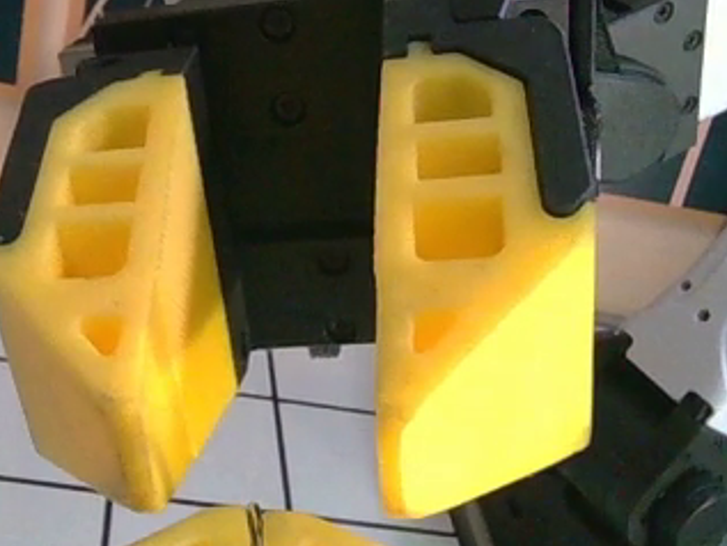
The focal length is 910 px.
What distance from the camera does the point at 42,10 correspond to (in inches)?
24.18

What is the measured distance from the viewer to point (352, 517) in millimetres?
524

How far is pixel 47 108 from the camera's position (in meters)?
0.132

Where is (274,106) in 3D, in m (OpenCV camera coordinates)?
(-0.016, -0.029, 0.158)

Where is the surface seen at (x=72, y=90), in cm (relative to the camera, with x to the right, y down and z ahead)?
(-4.5, -2.8, 13.5)

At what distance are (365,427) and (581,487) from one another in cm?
17.5

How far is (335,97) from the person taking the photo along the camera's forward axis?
0.516ft

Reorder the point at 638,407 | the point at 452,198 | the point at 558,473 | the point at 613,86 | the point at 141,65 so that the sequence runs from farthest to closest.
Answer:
the point at 558,473 → the point at 638,407 → the point at 613,86 → the point at 141,65 → the point at 452,198

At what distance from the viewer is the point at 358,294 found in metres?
0.174

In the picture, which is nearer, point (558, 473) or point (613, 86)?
point (613, 86)

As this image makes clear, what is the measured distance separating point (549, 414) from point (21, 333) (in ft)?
0.213

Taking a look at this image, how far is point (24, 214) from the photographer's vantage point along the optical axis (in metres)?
0.117

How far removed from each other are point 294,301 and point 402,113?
61 mm

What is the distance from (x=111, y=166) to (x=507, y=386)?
61mm

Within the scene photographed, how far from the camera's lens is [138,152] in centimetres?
12.4

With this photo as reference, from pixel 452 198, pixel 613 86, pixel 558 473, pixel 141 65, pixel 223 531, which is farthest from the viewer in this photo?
pixel 558 473

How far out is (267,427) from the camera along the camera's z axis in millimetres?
568

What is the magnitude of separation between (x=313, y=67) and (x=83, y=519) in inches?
14.65

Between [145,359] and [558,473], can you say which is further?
[558,473]

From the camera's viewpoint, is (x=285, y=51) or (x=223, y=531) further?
(x=285, y=51)

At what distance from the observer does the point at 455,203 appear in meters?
0.113

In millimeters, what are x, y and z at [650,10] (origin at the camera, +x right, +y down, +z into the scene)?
(77, -72, 256)

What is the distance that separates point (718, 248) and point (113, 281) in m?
0.377
